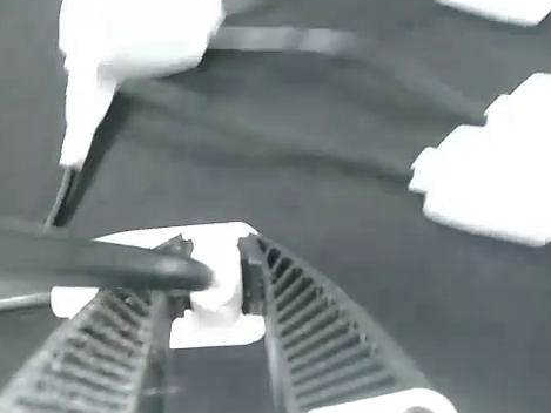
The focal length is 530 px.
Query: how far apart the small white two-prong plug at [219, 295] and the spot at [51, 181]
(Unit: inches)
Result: 4.2 inches
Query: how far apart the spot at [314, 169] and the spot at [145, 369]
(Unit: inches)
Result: 5.0 inches
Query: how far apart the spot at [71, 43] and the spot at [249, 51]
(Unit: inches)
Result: 2.8 inches
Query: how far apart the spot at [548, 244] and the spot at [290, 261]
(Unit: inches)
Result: 5.1 inches
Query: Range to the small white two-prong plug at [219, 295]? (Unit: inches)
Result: 4.6 inches
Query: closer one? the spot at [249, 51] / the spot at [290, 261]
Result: the spot at [290, 261]
